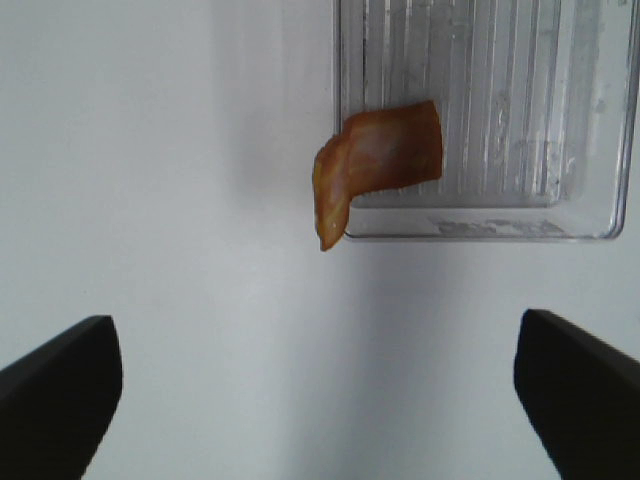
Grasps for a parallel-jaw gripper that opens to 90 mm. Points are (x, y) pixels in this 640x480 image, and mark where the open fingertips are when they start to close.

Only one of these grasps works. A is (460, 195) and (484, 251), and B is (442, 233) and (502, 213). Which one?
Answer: A

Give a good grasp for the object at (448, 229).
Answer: [[466, 249], [467, 199]]

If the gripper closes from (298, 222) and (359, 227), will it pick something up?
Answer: Yes

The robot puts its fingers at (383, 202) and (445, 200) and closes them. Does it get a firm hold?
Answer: No

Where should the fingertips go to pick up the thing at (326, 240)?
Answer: [[290, 189], [369, 188]]

